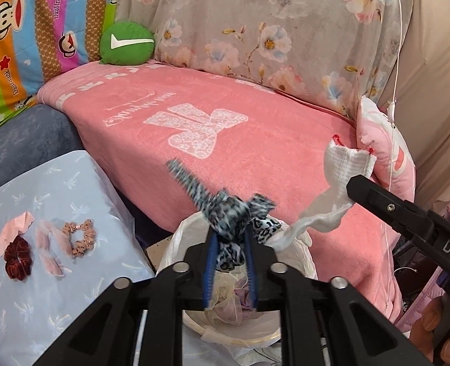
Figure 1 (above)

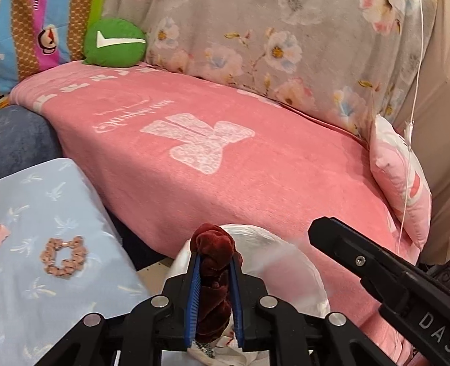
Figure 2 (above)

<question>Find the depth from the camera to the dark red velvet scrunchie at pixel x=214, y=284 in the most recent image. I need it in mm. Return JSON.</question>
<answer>{"answer_mm": 114}</answer>
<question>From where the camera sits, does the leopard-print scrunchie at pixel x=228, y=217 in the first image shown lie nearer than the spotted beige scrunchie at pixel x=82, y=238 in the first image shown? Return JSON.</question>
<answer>{"answer": true}</answer>
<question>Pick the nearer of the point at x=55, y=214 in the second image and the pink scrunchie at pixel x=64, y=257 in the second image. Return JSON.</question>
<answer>{"answer": "pink scrunchie at pixel x=64, y=257 in the second image"}</answer>
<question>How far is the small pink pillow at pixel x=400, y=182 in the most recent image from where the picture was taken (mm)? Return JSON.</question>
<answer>{"answer_mm": 488}</answer>
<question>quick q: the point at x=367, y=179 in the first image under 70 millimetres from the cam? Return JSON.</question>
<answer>{"answer": false}</answer>
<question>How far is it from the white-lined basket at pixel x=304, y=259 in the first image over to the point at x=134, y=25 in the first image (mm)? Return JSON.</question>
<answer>{"answer_mm": 1375}</answer>
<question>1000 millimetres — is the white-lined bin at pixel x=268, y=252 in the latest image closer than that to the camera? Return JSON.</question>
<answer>{"answer": true}</answer>
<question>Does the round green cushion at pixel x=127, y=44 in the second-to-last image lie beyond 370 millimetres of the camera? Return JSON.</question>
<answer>{"answer": true}</answer>
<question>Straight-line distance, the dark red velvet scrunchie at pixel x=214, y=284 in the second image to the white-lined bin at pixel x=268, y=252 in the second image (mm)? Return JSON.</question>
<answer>{"answer_mm": 294}</answer>
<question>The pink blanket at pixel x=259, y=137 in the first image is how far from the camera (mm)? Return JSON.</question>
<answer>{"answer_mm": 514}</answer>
